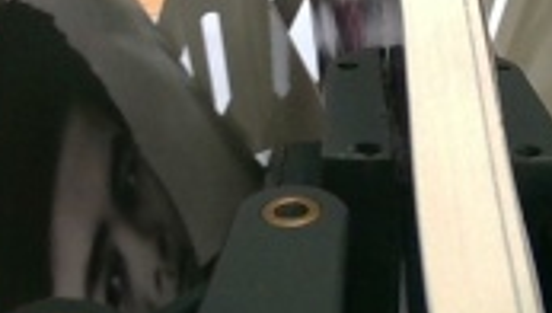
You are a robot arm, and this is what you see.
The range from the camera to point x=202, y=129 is 28.0 centimeters.
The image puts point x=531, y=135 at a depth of 8.5 centimeters.
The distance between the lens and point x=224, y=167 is 29.4 centimeters.
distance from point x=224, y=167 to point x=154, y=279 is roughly 8.6 centimeters
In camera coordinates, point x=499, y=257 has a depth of 6.3 centimeters.
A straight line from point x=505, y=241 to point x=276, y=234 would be 2.3 centimeters long.
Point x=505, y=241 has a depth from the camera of 6.4 centimeters.
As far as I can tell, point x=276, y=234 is 7.1 centimeters from the camera.
